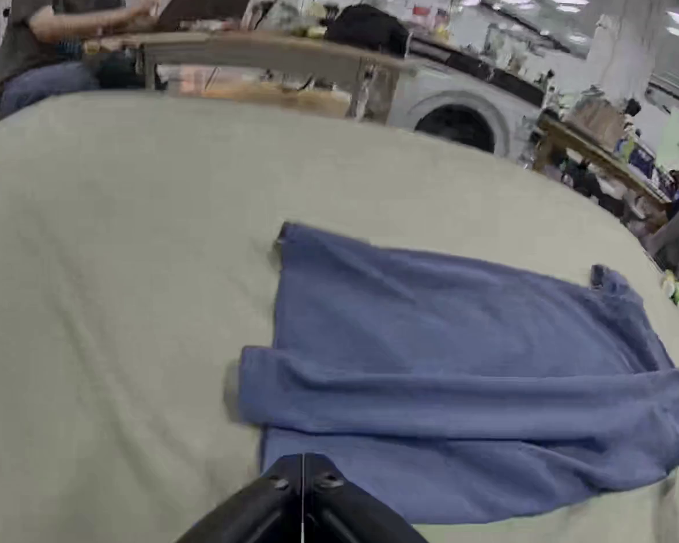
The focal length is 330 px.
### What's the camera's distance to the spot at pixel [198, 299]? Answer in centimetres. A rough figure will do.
23 cm

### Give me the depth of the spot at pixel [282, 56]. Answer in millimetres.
838 mm

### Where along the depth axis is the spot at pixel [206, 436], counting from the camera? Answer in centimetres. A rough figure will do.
16 cm

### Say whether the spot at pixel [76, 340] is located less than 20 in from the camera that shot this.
Yes

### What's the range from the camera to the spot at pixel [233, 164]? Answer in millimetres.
412 mm

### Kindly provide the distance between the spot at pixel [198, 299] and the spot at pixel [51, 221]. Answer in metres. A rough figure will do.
0.21 m

